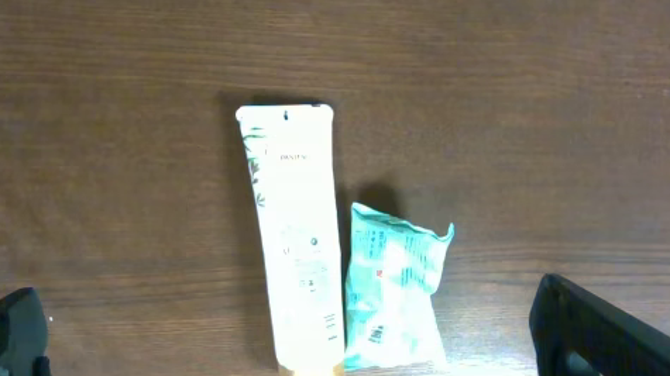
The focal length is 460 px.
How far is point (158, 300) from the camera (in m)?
0.344
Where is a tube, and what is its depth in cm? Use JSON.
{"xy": [287, 130], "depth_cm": 34.0}
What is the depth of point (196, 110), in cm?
35.2
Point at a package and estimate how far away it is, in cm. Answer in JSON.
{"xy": [397, 248], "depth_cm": 32.8}
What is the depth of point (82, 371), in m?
0.335
